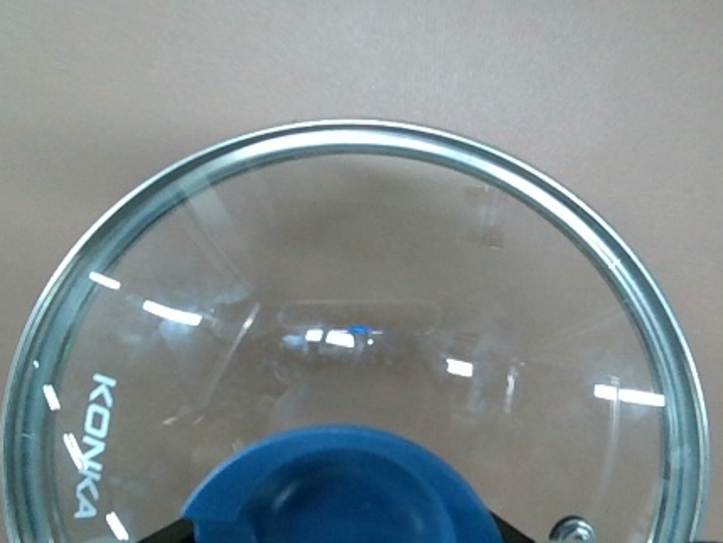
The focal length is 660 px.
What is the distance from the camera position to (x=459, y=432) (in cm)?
32.5

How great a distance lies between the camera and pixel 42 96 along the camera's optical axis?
1.034 feet

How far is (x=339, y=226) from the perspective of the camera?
0.32m

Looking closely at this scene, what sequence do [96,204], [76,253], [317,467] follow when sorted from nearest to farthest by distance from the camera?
[317,467], [76,253], [96,204]

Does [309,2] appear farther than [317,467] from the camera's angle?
Yes

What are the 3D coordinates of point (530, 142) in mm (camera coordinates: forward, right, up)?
(317, 83, 64)

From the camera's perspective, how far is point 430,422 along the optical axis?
32.2 centimetres

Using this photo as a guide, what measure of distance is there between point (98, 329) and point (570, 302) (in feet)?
0.71

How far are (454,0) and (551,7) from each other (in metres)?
0.05

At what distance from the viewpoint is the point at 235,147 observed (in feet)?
0.53

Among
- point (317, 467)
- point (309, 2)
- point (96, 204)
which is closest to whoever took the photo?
point (317, 467)

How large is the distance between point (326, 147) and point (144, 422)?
0.11 meters

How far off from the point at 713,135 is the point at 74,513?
1.036 ft

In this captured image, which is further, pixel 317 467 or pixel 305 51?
pixel 305 51

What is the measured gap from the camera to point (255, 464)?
127 millimetres

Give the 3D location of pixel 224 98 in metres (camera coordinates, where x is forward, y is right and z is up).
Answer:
(0.314, -0.065, 0.083)

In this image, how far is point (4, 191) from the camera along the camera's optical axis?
0.33 meters

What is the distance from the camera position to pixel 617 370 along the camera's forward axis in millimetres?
300

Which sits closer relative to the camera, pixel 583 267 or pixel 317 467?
pixel 317 467

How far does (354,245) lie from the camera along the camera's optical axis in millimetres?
318

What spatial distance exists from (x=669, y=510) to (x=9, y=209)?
1.032 ft

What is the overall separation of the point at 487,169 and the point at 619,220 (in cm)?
19.1

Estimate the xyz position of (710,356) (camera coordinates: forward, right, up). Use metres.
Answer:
(0.341, 0.186, -0.046)
